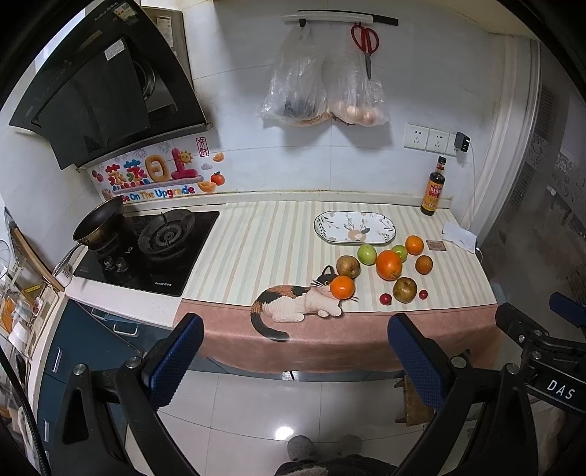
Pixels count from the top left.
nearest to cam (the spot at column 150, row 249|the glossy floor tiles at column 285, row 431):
spot at column 150, row 249
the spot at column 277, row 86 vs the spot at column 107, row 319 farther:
spot at column 107, row 319
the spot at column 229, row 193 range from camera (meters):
0.876
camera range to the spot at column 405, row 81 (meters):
0.494
